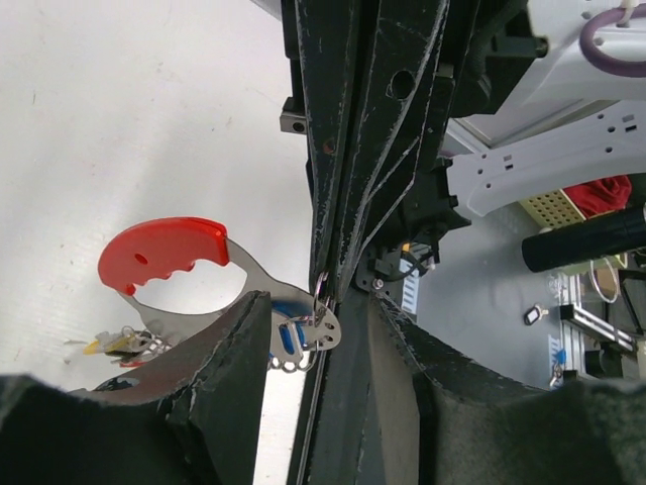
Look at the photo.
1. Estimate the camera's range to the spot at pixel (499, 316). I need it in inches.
28.3 inches
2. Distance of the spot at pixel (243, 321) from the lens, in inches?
4.3 inches
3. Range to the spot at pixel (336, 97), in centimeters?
15.7 centimeters
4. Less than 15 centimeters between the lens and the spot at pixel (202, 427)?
yep
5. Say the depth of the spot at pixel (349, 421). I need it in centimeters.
50.5 centimeters
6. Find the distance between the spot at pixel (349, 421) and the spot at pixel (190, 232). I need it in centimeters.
38.9 centimeters
